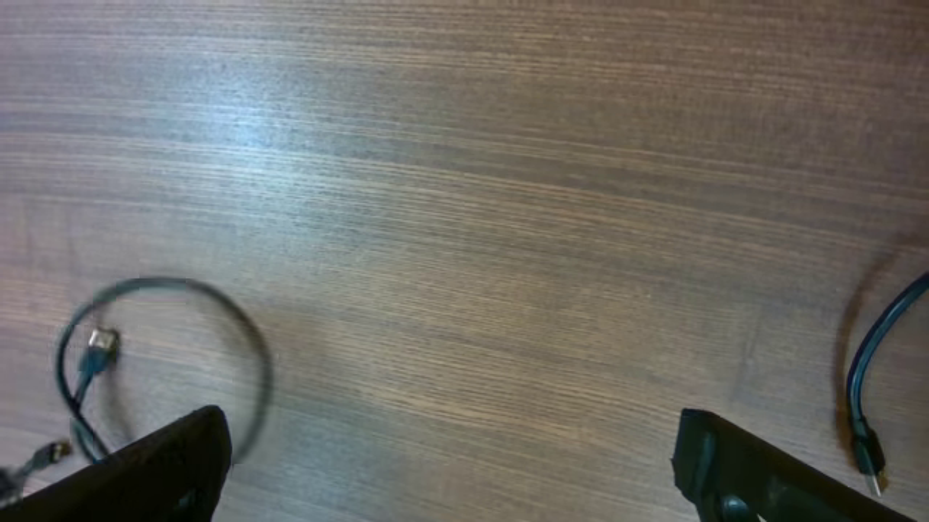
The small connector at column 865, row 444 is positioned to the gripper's right.
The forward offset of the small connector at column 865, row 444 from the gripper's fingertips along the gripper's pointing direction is 0.11 m.
